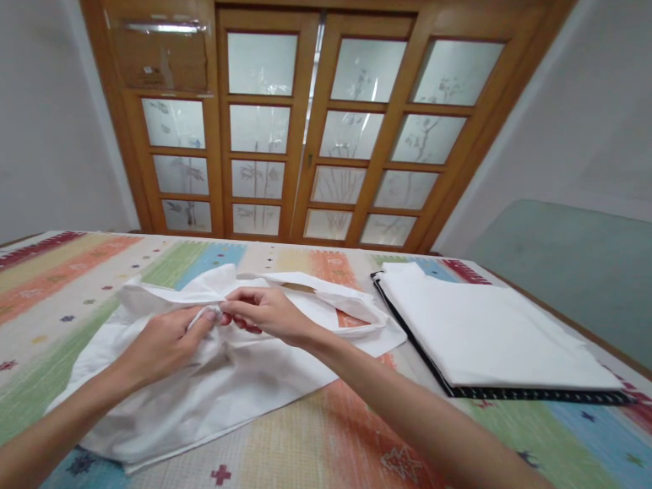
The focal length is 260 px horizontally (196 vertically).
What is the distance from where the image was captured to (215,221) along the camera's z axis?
2.236 metres

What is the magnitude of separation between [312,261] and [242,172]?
1615 millimetres

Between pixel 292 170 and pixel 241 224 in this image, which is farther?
pixel 241 224

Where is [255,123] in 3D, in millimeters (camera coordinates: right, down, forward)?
(-490, -1074, 1839)

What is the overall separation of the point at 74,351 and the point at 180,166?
2.032 metres

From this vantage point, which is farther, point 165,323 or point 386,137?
point 386,137

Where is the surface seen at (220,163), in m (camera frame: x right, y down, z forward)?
(-0.790, -0.799, 1.937)

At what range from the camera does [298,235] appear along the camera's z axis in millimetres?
2421

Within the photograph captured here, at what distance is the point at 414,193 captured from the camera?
2.317 metres

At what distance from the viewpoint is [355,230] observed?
2.455 metres

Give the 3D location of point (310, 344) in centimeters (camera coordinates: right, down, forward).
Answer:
(-1.7, 14.5, 27.5)

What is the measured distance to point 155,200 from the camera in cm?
202.3

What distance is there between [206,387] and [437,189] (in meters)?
2.380

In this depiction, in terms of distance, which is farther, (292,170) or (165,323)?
(292,170)

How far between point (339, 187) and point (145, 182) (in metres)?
1.516

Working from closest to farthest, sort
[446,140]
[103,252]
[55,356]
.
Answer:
[55,356] → [103,252] → [446,140]

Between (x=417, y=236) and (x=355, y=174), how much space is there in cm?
94.1

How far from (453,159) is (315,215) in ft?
3.501

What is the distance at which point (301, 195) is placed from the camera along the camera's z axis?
7.249ft

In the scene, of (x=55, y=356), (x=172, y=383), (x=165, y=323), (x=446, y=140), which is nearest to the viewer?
(x=165, y=323)

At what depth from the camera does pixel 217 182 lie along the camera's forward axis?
201.0 centimetres

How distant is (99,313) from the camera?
0.414 metres

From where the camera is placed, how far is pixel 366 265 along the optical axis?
81.8 cm
